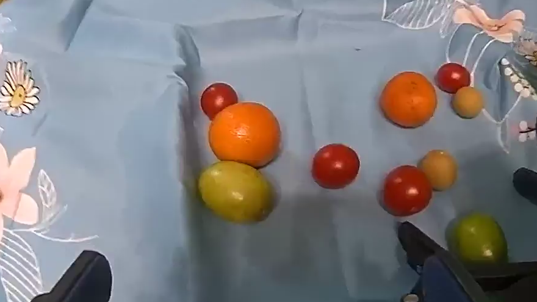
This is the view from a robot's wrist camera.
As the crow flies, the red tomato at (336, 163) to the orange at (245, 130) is 5.9 cm.
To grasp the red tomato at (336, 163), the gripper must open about 3.0 cm.
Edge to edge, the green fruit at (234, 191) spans 4.1 cm.
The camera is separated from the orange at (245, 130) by 22.6 cm.
